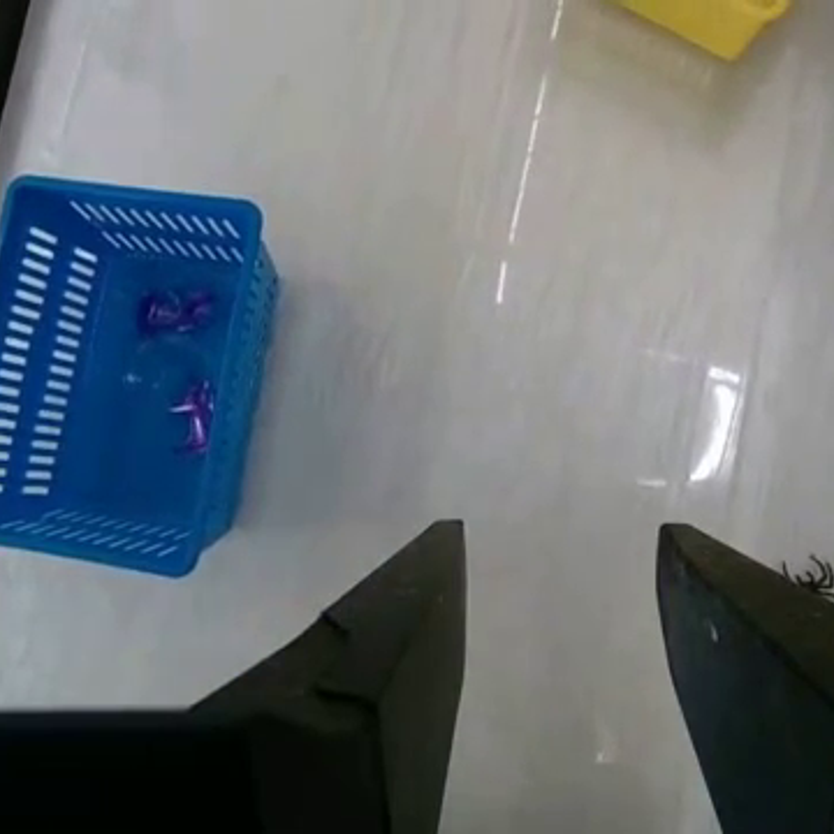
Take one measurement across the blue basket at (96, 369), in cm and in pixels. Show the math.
True size ≈ 15.1 cm
Edge pixels: (78, 558), (144, 191)
Size in the image = √((144 − 78)² + (558 − 191)²) = 373 px
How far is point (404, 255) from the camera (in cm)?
35.2
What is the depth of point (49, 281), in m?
0.334
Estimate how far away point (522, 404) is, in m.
0.340
